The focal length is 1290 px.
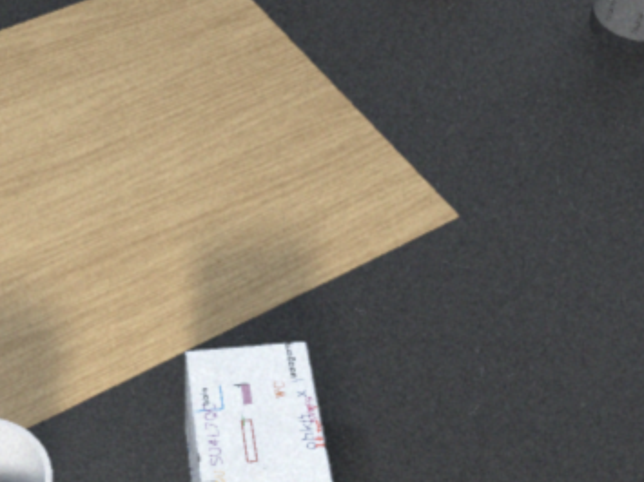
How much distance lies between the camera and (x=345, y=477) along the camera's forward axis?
2.374 feet

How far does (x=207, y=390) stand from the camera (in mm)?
662

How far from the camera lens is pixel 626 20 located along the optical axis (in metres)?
0.956

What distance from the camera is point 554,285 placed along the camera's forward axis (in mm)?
826

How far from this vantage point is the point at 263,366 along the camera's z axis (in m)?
0.675
